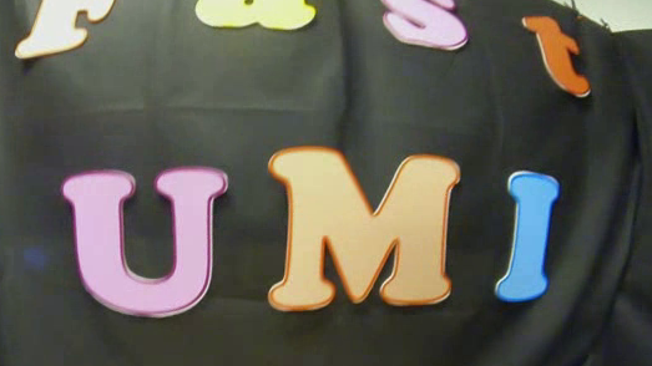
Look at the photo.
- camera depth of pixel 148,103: 64.4 cm
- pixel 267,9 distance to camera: 70.3 cm
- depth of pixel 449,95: 72.4 cm
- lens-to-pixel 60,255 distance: 59.2 cm
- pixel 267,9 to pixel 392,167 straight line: 40.3 cm
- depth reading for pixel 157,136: 63.7 cm
